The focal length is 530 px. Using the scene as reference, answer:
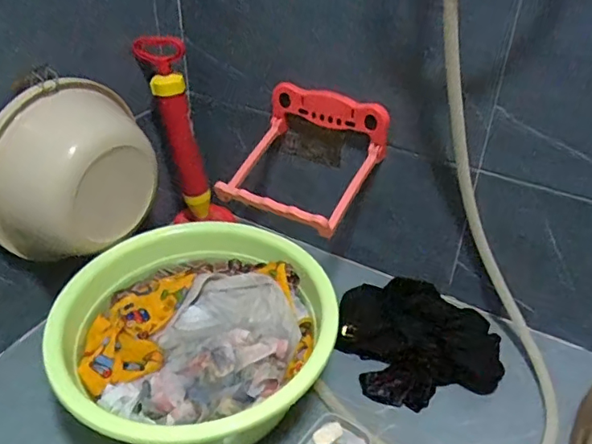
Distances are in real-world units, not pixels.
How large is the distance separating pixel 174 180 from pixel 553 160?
711 mm

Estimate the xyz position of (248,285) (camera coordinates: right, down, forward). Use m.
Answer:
(-0.076, 0.101, 0.842)

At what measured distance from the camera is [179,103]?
1030mm

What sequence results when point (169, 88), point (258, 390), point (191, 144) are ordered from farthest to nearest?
point (191, 144), point (169, 88), point (258, 390)

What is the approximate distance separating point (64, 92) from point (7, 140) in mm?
108

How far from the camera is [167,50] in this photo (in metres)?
0.95

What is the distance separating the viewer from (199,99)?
1.07 meters

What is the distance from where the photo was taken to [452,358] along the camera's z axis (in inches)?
34.68

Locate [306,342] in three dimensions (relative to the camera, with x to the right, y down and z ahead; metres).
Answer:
(0.015, 0.171, 0.755)

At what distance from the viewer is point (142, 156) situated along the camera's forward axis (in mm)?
854

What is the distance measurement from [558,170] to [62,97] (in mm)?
745

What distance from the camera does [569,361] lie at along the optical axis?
907 millimetres

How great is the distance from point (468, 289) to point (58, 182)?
73.6 cm

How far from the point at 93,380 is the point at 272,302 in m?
0.27

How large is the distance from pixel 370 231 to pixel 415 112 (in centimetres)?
29.3

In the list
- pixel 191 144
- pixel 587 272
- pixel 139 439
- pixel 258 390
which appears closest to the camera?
pixel 139 439

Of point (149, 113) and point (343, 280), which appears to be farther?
point (343, 280)

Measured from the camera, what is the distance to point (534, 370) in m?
0.89

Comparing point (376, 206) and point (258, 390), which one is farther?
point (376, 206)

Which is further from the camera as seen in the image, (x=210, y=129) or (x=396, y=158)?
(x=210, y=129)

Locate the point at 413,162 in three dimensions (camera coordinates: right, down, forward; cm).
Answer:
(20.3, -10.2, 91.4)

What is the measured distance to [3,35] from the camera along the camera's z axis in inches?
30.45

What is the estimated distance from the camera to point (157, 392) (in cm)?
69.7
